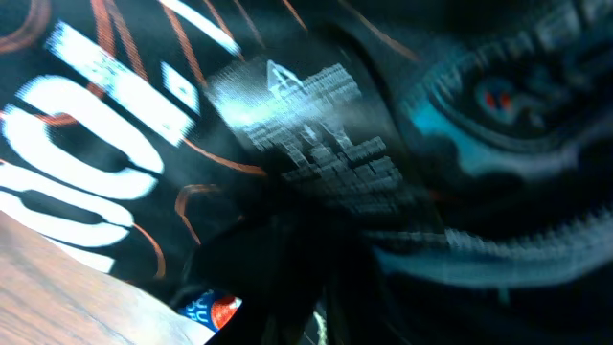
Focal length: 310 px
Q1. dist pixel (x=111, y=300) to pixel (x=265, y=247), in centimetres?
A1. 9.9 centimetres

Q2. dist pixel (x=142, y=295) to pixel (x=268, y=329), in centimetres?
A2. 9.7 centimetres

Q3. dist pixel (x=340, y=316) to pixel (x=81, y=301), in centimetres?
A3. 13.2 centimetres

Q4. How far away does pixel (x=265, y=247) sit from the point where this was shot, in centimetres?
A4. 8.0 centimetres

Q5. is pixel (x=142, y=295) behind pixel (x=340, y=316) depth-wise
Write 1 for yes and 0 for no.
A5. 1

